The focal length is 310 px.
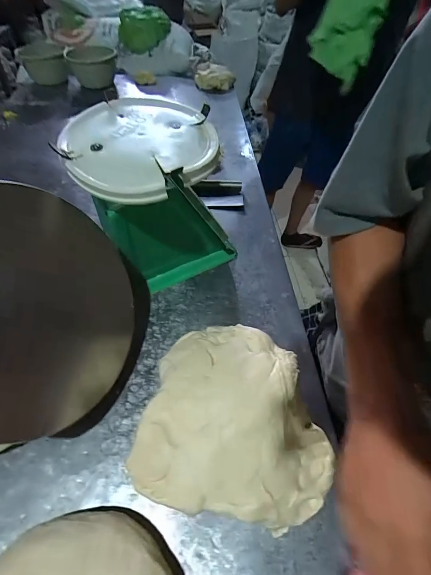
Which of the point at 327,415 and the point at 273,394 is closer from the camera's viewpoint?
the point at 273,394

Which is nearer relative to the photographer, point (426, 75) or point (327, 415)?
point (426, 75)

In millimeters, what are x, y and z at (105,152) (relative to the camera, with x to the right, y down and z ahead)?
(-157, -192, 441)

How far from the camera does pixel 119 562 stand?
12.68 inches

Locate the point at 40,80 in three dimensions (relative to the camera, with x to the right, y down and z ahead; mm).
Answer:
(-758, -896, 1340)

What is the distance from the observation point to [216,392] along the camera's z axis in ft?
1.322

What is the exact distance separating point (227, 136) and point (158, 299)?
65.0cm

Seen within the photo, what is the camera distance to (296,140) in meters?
1.391

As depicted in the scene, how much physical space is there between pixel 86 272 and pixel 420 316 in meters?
0.697

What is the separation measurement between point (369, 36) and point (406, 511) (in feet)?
3.237

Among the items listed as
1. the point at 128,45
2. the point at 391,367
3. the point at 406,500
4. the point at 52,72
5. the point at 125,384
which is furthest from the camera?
the point at 128,45

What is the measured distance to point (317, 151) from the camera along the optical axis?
58.51 inches

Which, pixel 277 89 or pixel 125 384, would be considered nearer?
pixel 125 384

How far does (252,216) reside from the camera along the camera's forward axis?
0.786m

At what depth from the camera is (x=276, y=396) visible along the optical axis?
0.407 meters

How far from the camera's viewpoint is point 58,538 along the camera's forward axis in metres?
0.332

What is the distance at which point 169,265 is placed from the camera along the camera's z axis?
2.053 feet

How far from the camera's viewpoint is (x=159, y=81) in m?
1.325

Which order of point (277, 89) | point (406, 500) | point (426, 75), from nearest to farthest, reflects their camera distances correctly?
1. point (426, 75)
2. point (406, 500)
3. point (277, 89)

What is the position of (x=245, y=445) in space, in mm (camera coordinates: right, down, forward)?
(36, 193, 376)

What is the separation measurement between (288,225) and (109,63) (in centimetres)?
120.4

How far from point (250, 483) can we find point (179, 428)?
0.104m

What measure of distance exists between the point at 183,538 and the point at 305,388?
292 mm
